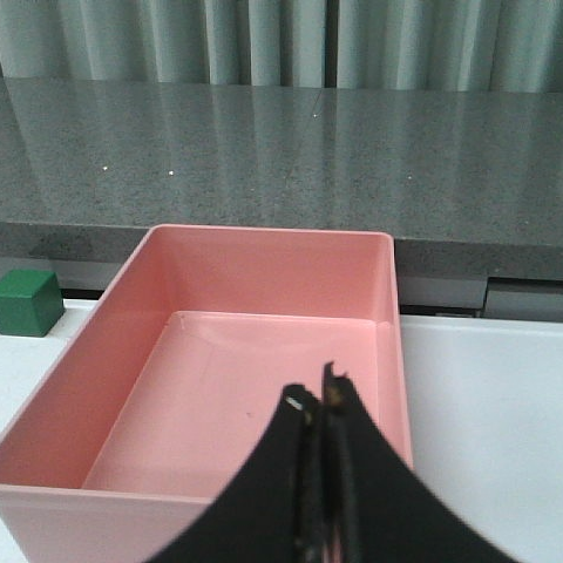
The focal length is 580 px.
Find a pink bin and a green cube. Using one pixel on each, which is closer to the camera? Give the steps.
Pink bin: pixel (154, 405), depth ≈ 49.9 cm
Green cube: pixel (26, 305), depth ≈ 57.0 cm
Compare the depths: 49.9 < 57.0
Closer: pink bin
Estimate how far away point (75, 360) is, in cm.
41.8
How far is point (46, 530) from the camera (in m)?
0.327
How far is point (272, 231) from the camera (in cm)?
56.2
